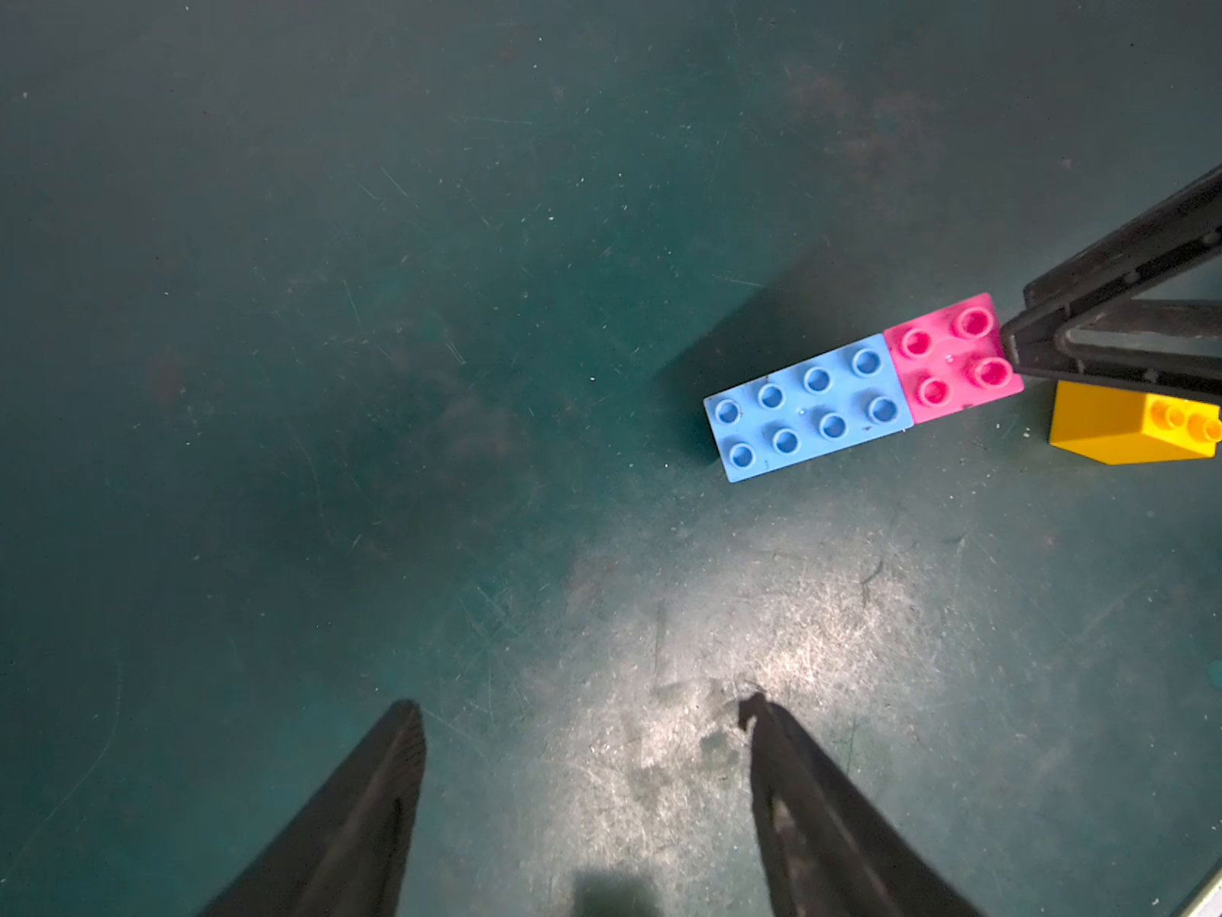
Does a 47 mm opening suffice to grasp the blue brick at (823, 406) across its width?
yes
